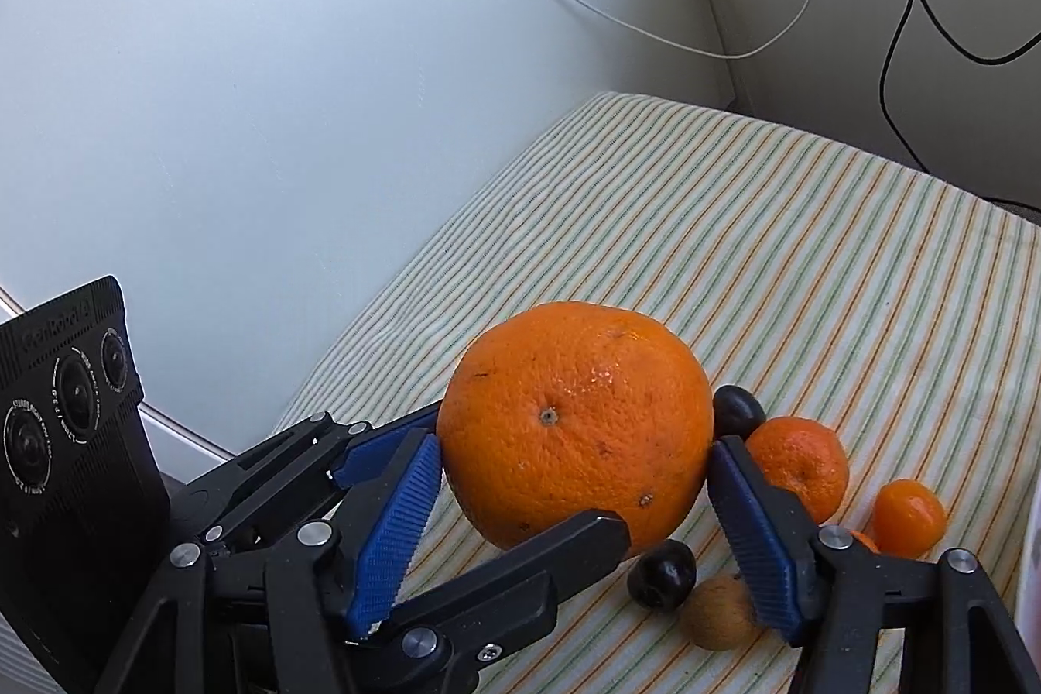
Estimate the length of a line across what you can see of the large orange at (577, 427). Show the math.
Actual span ≈ 6.7 cm
Edge pixels: (438, 418), (713, 437)
Span in pixels = sqrt((713 - 438)^2 + (437 - 418)^2) = 276 px
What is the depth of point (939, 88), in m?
0.279
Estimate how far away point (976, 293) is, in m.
0.146
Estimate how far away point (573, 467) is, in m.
0.096
